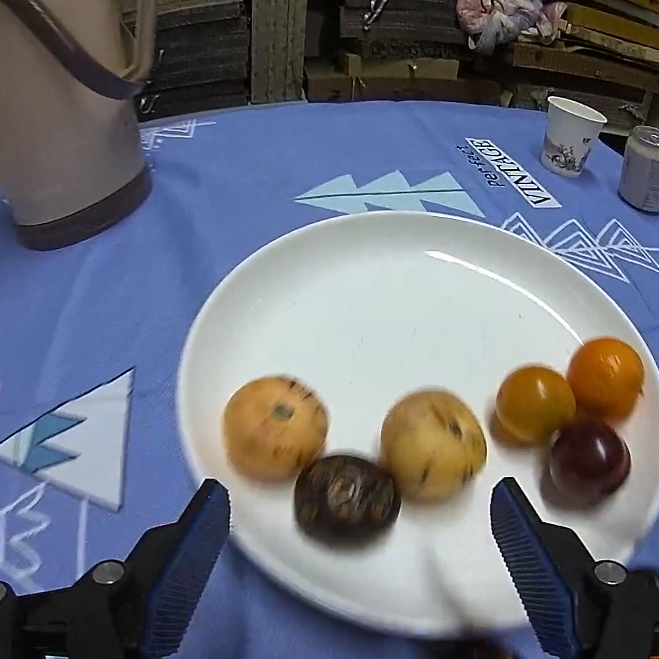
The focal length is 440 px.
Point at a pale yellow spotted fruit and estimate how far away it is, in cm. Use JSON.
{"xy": [433, 444], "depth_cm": 16.9}
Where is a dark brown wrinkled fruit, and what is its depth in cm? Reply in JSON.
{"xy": [348, 498], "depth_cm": 16.6}
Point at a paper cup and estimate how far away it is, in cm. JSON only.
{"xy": [570, 137], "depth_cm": 40.1}
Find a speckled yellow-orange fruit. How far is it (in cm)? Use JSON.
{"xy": [274, 427], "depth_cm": 17.6}
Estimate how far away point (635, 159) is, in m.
0.372
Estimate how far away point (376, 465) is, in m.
0.178
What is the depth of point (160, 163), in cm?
41.7
